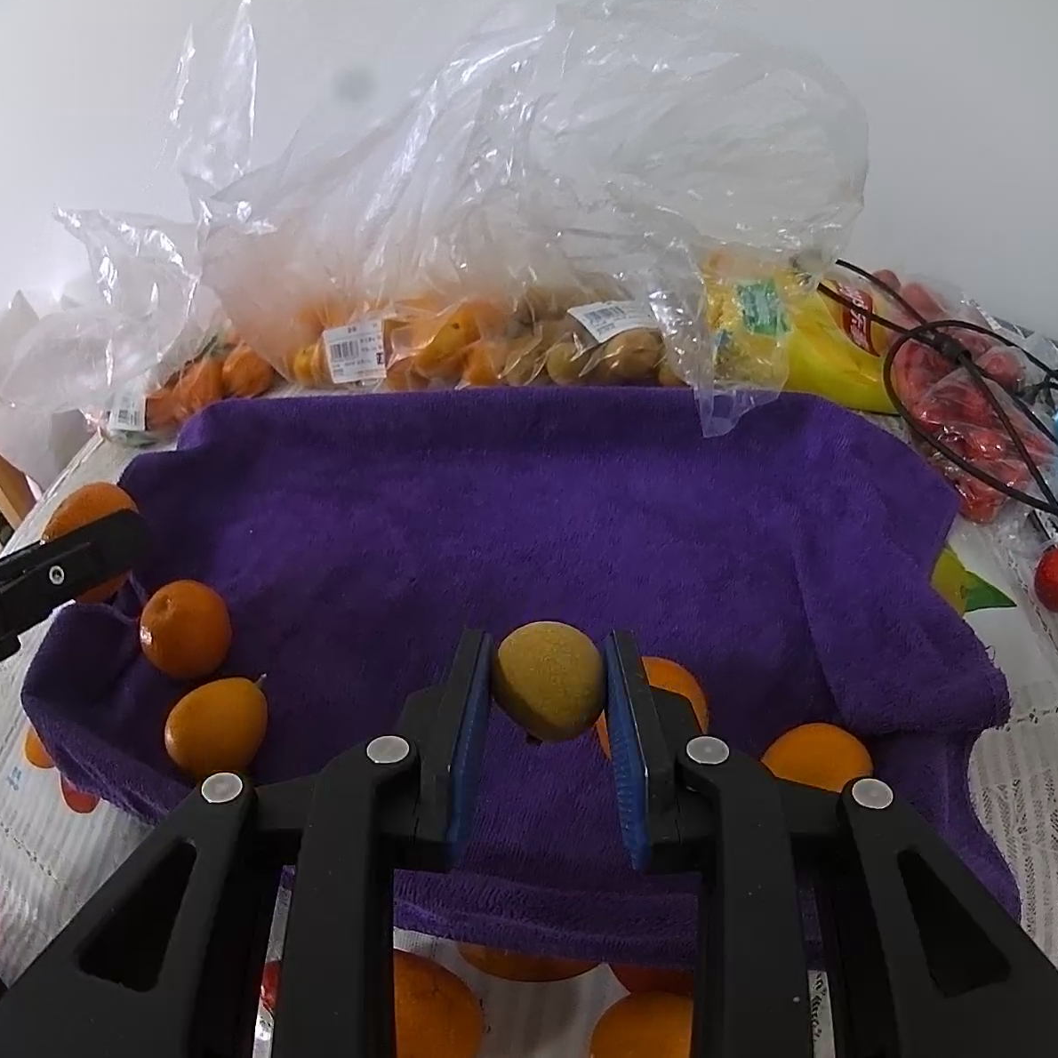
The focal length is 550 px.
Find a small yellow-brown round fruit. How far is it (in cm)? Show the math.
Position in the image: (549, 678)
Edges: (548, 621), (548, 741)
Size in the image = 741 - 621 = 120 px
True size ≈ 2.4 cm
Depth = focal length · true size / size in the image = 550 · 2.4 / 120 = 11.0 cm
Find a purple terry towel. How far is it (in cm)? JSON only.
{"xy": [771, 554], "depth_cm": 20.0}
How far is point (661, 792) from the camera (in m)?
0.070
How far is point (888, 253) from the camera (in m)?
0.316
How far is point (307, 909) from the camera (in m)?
0.044
